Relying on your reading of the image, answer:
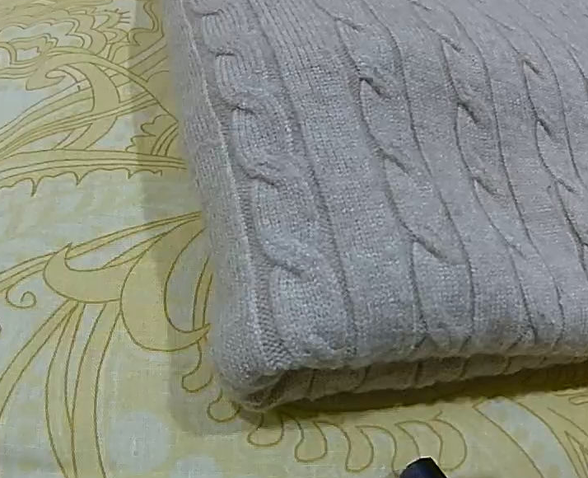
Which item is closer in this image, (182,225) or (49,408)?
(49,408)

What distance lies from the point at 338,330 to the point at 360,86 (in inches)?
2.44

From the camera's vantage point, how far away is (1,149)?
14.9 centimetres

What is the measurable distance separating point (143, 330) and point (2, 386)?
1.54 inches

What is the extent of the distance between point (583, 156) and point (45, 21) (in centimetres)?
21.7

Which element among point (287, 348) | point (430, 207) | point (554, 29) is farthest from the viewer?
point (554, 29)

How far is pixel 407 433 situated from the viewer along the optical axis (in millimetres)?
120

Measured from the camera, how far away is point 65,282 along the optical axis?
126 millimetres

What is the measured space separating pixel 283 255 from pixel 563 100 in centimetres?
11.3

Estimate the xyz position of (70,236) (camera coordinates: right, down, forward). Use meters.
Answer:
(-0.063, -0.002, 0.134)

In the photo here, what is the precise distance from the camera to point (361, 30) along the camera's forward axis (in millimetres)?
132

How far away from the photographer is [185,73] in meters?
0.134

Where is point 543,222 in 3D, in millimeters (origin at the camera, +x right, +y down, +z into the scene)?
(70, -7, 129)

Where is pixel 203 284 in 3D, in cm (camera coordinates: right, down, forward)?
(-2.4, 1.2, 13.3)

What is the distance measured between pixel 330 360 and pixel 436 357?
0.032 m

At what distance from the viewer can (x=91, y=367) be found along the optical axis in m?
0.114

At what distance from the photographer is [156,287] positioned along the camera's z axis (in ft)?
0.425

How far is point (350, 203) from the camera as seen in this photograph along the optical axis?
0.114 meters

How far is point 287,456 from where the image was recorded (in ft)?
0.364

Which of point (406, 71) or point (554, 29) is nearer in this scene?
point (406, 71)

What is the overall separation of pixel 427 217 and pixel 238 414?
6.5cm

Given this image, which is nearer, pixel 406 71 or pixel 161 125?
pixel 406 71

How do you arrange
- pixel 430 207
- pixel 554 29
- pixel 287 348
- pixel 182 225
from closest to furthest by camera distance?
pixel 287 348 < pixel 430 207 < pixel 182 225 < pixel 554 29
